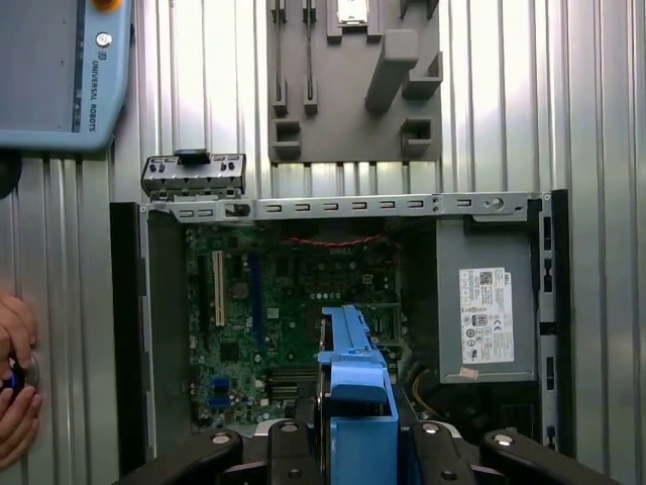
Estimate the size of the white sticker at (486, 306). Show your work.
Actual span: about 7.7 cm
Edges: (485, 269), (488, 363)
Span in pixels = sqrt((488 - 485)^2 + (363 - 269)^2) = 94 px
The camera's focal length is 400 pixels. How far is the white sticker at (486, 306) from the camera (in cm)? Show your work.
Depth = focal length * actual span / span in pixels = 400 * 7.7 / 94 = 32.8 cm
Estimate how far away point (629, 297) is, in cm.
48.5
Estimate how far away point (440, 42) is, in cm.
48.3
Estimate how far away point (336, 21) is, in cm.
46.3
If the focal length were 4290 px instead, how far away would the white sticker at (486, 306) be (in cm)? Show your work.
Depth = focal length * actual span / span in pixels = 4290 * 7.7 / 94 = 351.4 cm
